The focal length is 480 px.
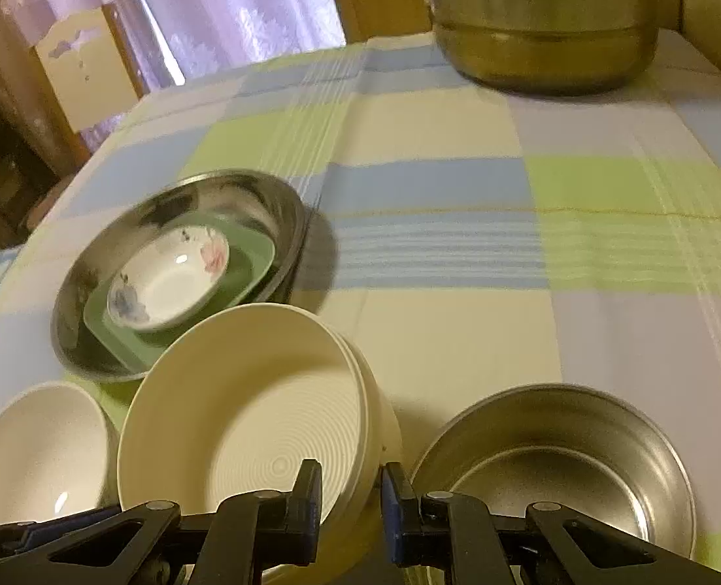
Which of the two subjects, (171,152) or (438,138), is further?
(171,152)

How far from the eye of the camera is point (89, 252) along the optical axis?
0.384 metres

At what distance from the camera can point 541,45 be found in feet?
1.305

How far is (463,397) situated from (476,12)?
0.371 metres

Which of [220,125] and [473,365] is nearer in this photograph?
[473,365]

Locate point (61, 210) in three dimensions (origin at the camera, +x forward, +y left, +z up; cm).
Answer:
(54.3, 38.3, 11.8)

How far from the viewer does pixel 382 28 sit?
0.653 metres

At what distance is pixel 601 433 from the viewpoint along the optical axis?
0.618 feet

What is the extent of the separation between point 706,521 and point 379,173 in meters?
0.346

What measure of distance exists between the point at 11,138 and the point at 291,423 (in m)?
2.500

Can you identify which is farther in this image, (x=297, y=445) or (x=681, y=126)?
(x=681, y=126)

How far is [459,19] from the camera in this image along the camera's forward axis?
430 mm

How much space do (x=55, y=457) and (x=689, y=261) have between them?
0.421 metres

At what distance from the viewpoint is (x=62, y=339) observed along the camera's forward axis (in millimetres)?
317

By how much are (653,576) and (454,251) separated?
278 mm

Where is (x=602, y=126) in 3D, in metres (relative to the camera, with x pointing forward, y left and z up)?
(0.394, -0.221, 0.159)

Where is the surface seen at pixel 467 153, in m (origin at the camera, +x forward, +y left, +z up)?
(0.401, -0.091, 0.120)

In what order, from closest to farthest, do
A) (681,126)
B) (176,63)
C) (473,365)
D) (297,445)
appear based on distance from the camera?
(297,445) → (473,365) → (681,126) → (176,63)

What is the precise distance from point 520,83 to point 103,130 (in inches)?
73.89

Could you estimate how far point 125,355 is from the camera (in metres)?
0.321

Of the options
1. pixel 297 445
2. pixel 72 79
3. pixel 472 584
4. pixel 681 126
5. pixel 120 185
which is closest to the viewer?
pixel 472 584

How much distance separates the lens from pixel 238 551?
0.069 meters

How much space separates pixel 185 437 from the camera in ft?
0.632
